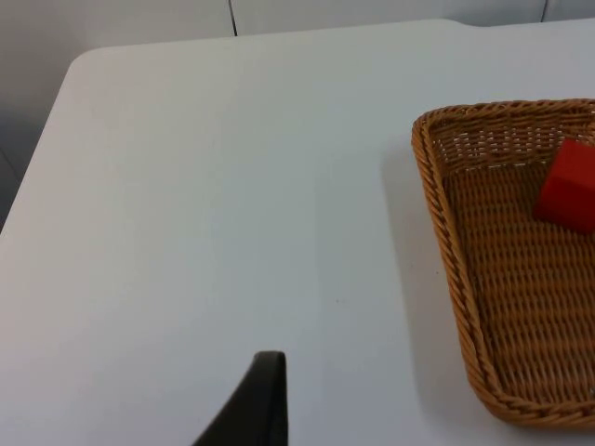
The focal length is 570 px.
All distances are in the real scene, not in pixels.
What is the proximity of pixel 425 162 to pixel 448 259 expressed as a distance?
4.01 inches

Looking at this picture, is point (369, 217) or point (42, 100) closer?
point (369, 217)

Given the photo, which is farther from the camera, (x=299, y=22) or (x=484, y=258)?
(x=299, y=22)

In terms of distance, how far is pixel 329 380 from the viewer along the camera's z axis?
419mm

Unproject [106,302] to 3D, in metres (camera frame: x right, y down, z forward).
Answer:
(-0.163, 0.057, 0.480)

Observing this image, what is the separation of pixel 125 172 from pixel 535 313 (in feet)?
1.345

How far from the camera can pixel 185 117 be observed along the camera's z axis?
0.646 meters

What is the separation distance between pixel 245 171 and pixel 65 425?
284mm

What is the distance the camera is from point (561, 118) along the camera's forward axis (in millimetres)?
519

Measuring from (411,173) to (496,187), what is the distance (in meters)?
0.081

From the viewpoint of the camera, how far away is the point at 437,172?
46.8 centimetres

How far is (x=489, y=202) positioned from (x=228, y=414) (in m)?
0.436

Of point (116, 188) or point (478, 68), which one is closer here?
point (116, 188)

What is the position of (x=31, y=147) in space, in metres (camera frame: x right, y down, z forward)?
(-0.411, -0.132, 0.876)

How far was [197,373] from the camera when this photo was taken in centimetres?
43.0

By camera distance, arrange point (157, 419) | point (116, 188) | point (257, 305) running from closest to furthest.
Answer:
1. point (157, 419)
2. point (257, 305)
3. point (116, 188)

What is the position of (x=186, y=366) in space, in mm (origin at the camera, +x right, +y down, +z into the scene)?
(-87, 101, 434)

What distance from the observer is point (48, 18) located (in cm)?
72.0

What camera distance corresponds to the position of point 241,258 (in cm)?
50.2

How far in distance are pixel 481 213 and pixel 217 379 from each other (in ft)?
0.875

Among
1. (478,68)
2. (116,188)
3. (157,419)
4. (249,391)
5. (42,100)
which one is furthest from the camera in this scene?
(42,100)

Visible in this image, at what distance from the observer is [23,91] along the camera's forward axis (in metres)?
0.800

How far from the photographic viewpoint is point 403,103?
634 mm
